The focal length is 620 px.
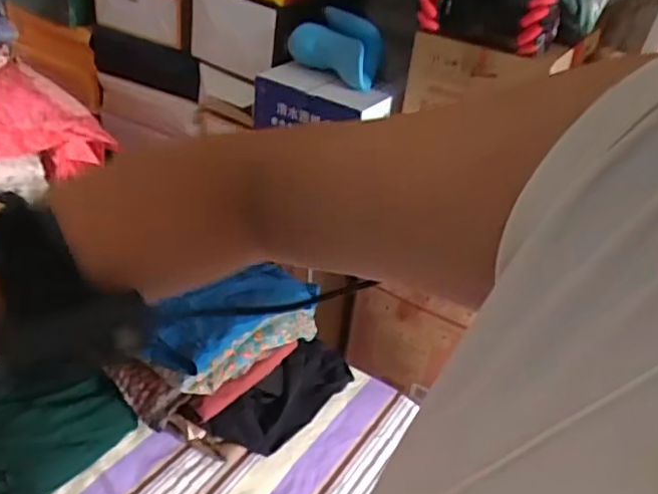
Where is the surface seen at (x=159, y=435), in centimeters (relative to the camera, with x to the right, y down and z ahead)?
(-30.9, 34.3, 112.1)

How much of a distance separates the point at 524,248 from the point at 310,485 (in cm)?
95.4

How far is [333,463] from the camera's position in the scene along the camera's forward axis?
1.153 meters

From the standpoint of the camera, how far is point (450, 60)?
3.744 feet

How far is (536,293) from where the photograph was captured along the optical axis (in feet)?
0.777

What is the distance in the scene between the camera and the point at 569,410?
21.5cm

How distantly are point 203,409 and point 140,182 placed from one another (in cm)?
83.2

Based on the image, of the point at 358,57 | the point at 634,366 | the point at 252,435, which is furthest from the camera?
the point at 358,57

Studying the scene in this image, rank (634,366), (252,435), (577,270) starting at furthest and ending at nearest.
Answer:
(252,435)
(577,270)
(634,366)

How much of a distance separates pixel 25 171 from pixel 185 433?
71.3cm

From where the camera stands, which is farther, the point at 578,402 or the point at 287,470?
the point at 287,470

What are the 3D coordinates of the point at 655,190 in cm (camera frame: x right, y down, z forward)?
(10.9, -1.9, 21.2)

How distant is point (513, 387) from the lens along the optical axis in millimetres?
235

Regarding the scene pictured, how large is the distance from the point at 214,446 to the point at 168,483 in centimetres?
9.9

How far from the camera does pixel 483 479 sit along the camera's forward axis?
0.232m

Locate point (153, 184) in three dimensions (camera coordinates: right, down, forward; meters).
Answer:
(-0.094, -0.034, 0.331)

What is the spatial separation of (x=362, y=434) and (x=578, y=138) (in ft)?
3.510

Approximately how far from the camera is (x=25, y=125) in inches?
51.83

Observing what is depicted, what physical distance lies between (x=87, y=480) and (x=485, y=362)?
98.8 cm

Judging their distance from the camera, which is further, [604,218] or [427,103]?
[427,103]

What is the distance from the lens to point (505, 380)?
23.9 centimetres

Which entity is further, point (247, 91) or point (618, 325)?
point (247, 91)

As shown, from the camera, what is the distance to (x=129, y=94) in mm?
1540
